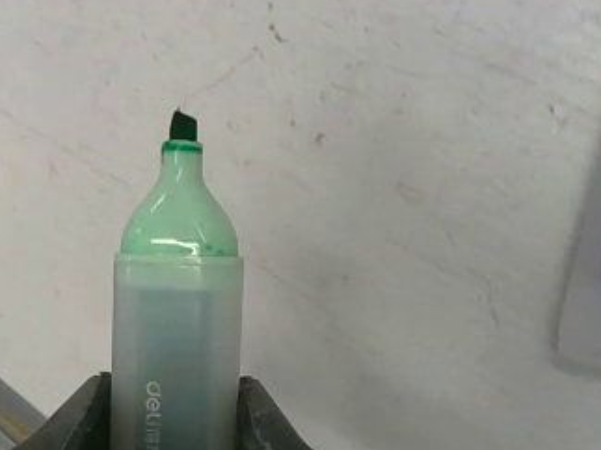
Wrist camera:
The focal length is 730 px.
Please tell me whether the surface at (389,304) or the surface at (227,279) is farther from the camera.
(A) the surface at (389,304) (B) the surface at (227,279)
(A)
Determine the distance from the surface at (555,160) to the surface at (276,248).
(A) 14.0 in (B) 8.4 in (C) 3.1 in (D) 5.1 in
(C)
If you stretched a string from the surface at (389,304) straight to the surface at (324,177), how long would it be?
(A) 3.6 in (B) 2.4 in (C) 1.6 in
(C)
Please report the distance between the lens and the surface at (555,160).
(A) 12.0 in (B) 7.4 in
(B)
